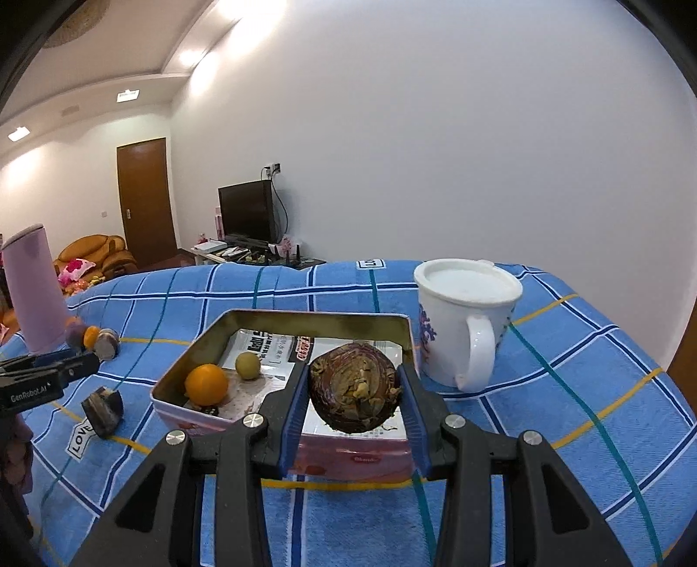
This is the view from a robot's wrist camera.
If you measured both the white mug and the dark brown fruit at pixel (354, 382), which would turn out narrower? the dark brown fruit
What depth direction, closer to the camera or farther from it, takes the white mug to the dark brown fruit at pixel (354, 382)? closer
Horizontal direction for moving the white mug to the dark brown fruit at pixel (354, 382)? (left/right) left
